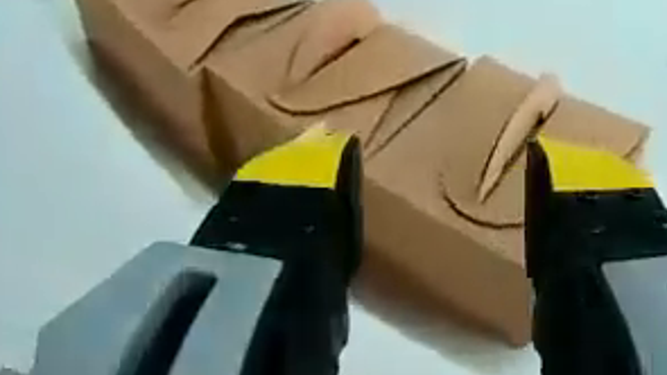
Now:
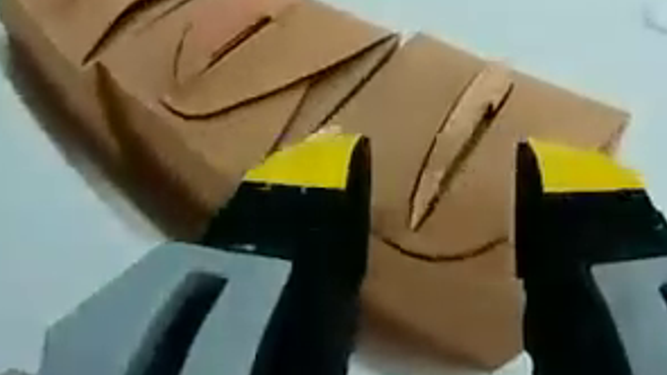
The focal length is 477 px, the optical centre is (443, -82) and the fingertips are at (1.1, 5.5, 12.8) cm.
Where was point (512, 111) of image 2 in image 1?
[555, 121]
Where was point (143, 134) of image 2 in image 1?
[236, 130]
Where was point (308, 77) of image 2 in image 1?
[394, 88]
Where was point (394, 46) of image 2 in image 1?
[463, 67]
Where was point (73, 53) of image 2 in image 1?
[180, 58]
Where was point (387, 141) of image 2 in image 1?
[456, 141]
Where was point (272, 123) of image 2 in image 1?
[363, 123]
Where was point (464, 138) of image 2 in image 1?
[519, 140]
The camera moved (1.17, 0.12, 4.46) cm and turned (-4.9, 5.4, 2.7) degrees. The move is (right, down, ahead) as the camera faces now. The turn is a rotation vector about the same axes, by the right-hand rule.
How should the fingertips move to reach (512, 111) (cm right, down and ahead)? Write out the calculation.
Match in image 1: (555, 121)
Lens distortion: too large to triangulate
Depth: about 15.9 cm
Right of the camera: about 2.5 cm
Down from the camera: about 6.9 cm
From the fingertips = (right, down, depth) - fingertips = (2.5, 6.9, 15.9) - (1.1, 5.5, 12.8) = (1.4, 1.4, 3.1) cm
If I closed now, would that point be between the fingertips? no
